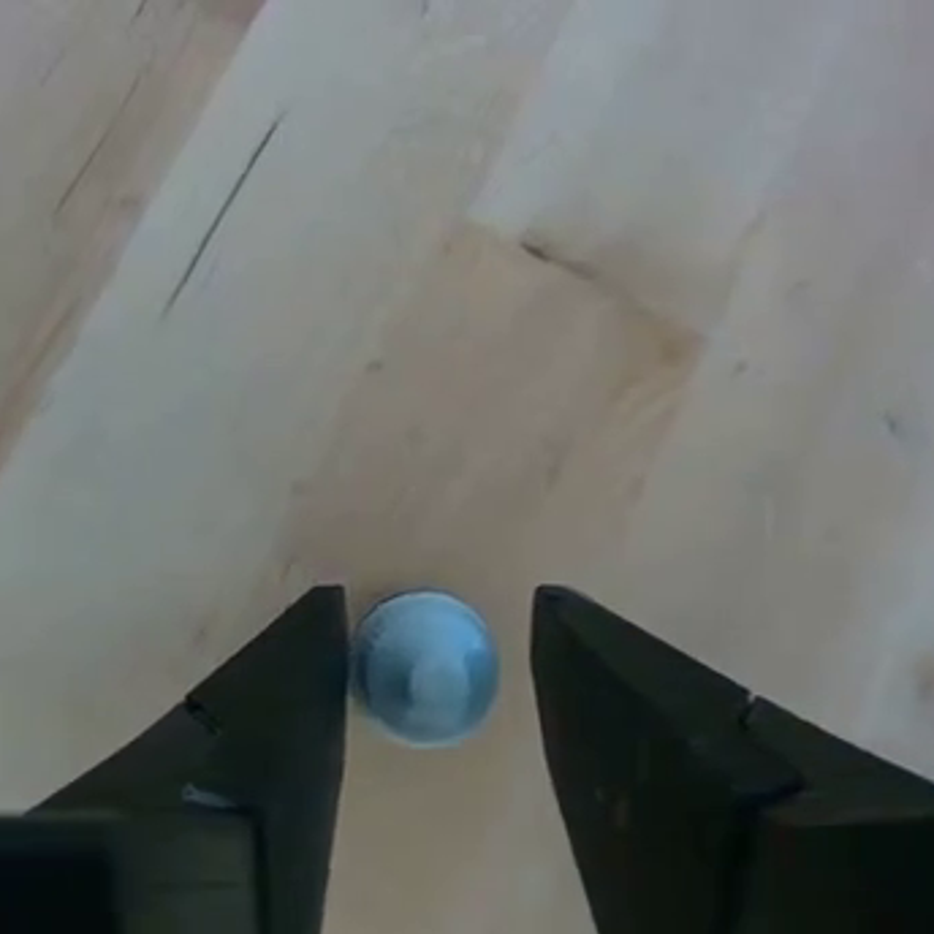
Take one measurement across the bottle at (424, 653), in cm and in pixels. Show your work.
Real size ≈ 2.0 cm
Edge pixels: (422, 593), (429, 745)
Apparent size = sqrt((429 - 422)^2 + (745 - 593)^2) = 152 px
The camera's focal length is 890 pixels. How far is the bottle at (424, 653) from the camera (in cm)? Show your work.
Distance from the camera = focal length * real size / apparent size = 890 * 2.0 / 152 = 11.7 cm
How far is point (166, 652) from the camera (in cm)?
13.3
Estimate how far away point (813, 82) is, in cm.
14.7
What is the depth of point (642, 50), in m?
0.15
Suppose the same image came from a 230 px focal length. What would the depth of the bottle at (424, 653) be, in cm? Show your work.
Distance from the camera = focal length * real size / apparent size = 230 * 2.0 / 152 = 3.0 cm
